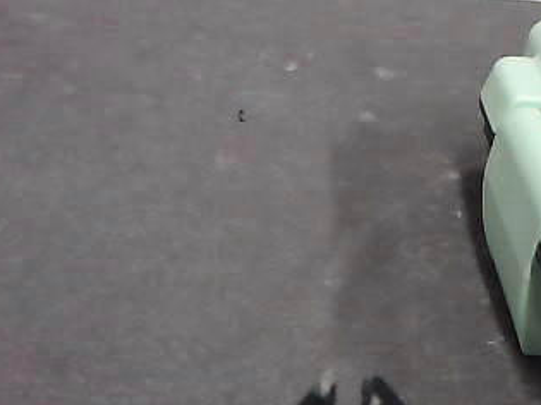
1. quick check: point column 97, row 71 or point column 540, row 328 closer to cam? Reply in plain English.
Of point column 540, row 328 and point column 97, row 71, the one nearer the lens is point column 540, row 328.
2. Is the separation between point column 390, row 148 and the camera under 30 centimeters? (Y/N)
N.
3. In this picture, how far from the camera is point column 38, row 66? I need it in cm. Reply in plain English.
The camera sees point column 38, row 66 at a depth of 51 centimeters.
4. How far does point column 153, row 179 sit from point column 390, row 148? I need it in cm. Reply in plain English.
From point column 390, row 148 to point column 153, row 179 it is 13 centimeters.
